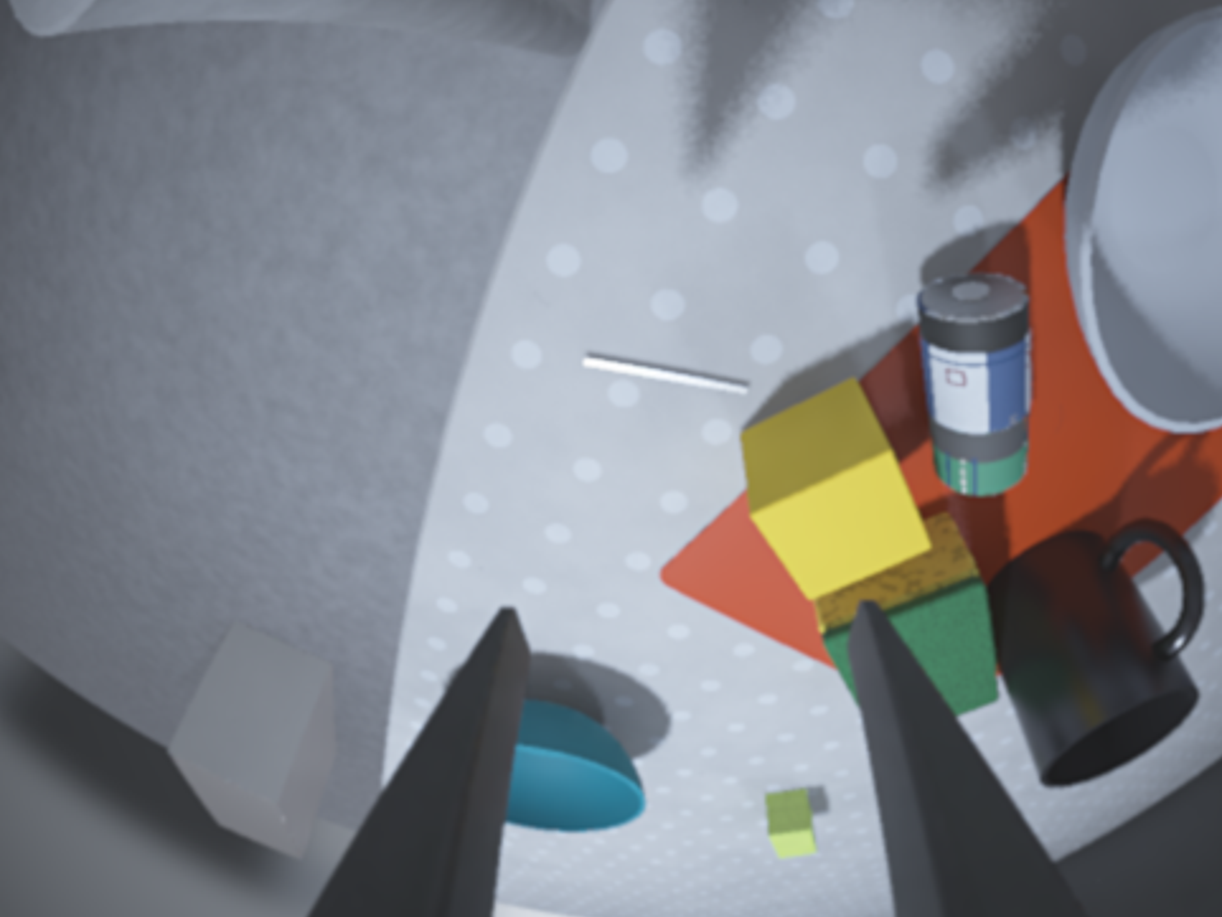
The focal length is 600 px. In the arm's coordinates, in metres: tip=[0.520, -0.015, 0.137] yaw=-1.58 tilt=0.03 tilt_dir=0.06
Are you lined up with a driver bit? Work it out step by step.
Driver bit: pixel (666, 374)
Going straight down, the gripper lands at: (685, 353)
Error right in the picture ~ -0.006 m
Error up in the picture ~ -0.006 m
Picture right, in the arm's axes = (cos(yaw), sin(yaw)) = (cos(-1.58), sin(-1.58)) = (-0.009, -1.000)
Picture up, in the arm's axes = (-sin(yaw), cos(yaw)) = (1.000, -0.009)
Move = error right * picture right + error up * picture up = -0.006 * (-0.009, -1.000) + (-0.006) * (1.000, -0.009) = (-0.006, 0.006) m
New position = tip + move = (0.520, -0.015) + (-0.006, 0.006) = (0.514, -0.009) m
Length of the move = sqrt((-0.006)**2 + 0.006**2) = 0.008 m
Lined up (within 0.02 m)? 0.008 < 0.02, so yes
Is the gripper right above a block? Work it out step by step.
Block: pixel (829, 491)
Going straight down, the gripper lands at: (685, 353)
Error right in the picture ~ 0.038 m
Error up in the picture ~ -0.021 m
Picture right, in the arm's axes = (cos(yaw), sin(yaw)) = (cos(-1.58), sin(-1.58)) = (-0.009, -1.000)
Picture up, in the arm's axes = (-sin(yaw), cos(yaw)) = (1.000, -0.009)
Move = error right * picture right + error up * picture up = 0.038 * (-0.009, -1.000) + (-0.021) * (1.000, -0.009) = (-0.021, -0.038) m
New position = tip + move = (0.520, -0.015) + (-0.021, -0.038) = (0.499, -0.053) m
Length of the move = sqrt((-0.021)**2 + (-0.038)**2) = 0.043 m
Lined up (within 0.02 m)? 0.043 >= 0.02, so no
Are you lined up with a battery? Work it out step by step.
Battery: pixel (976, 379)
Going straight down, the gripper lands at: (685, 353)
Error right in the picture ~ 0.079 m
Error up in the picture ~ 0.008 m, after correcting for the viewing angle (in raw pixels, the point is below the landing spot)
Picture right, in the arm's axes = (cos(yaw), sin(yaw)) = (cos(-1.58), sin(-1.58)) = (-0.009, -1.000)
Picture up, in the arm's axes = (-sin(yaw), cos(yaw)) = (1.000, -0.009)
Move = error right * picture right + error up * picture up = 0.079 * (-0.009, -1.000) + 0.008 * (1.000, -0.009) = (0.007, -0.079) m
New position = tip + move = (0.520, -0.015) + (0.007, -0.079) = (0.527, -0.094) m
Length of the move = sqrt(0.007**2 + (-0.079)**2) = 0.079 m
Lined up (within 0.02 m)? 0.079 >= 0.02, so no
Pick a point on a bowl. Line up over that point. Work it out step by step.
Bowl: pixel (1210, 217)
Going straight down, the gripper lands at: (685, 353)
Error right in the picture ~ 0.183 m
Error up in the picture ~ 0.063 m
Picture right, in the arm's axes = (cos(yaw), sin(yaw)) = (cos(-1.58), sin(-1.58)) = (-0.009, -1.000)
Picture up, in the arm's axes = (-sin(yaw), cos(yaw)) = (1.000, -0.009)
Move = error right * picture right + error up * picture up = 0.183 * (-0.009, -1.000) + 0.063 * (1.000, -0.009) = (0.061, -0.184) m
New position = tip + move = (0.520, -0.015) + (0.061, -0.184) = (0.581, -0.199) m
Length of the move = sqrt(0.061**2 + (-0.184)**2) = 0.194 m
Lined up before moving (within 0.02 m)? 0.194 >= 0.02, so no
